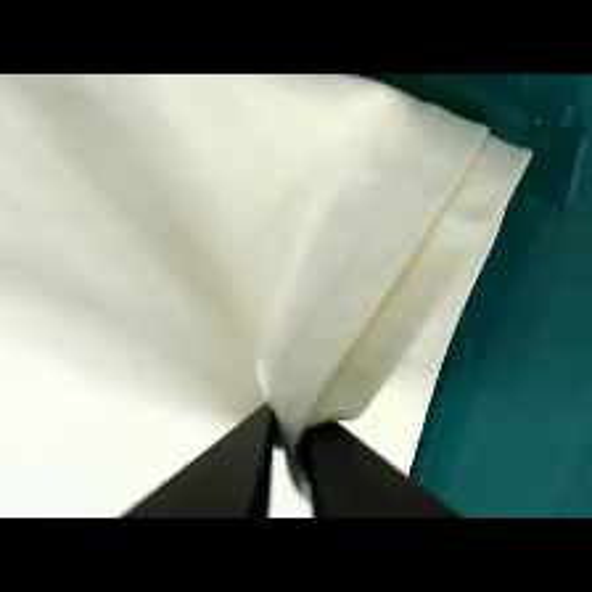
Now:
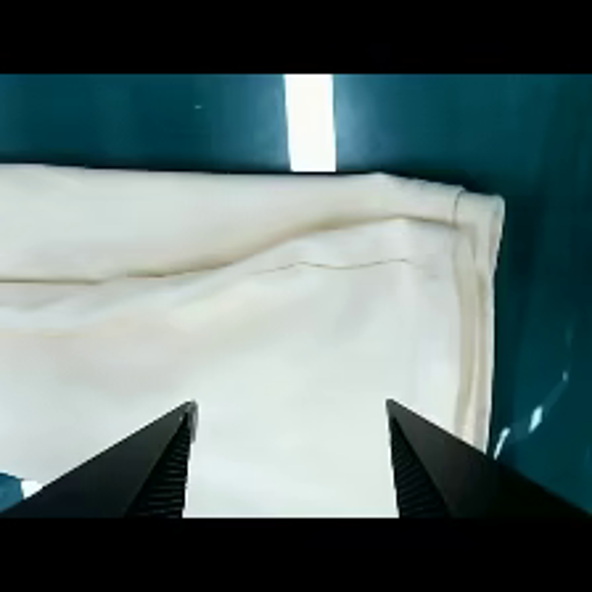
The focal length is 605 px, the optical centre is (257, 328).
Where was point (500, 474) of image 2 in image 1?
on the gripper
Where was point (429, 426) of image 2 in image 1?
on the gripper
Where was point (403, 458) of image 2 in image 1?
on the gripper
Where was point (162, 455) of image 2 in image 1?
on the gripper
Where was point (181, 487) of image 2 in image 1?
on the gripper
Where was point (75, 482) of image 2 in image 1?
on the gripper
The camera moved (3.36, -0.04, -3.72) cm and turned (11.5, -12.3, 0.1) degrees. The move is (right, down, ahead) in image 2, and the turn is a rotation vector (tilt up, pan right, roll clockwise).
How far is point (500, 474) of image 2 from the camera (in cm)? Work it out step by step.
Same point in image 1: it moves with the camera, so can't triangulate
Depth ≈ 12.4 cm
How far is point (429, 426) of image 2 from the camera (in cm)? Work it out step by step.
Same point in image 1: it moves with the camera, so can't triangulate
Depth ≈ 15.1 cm
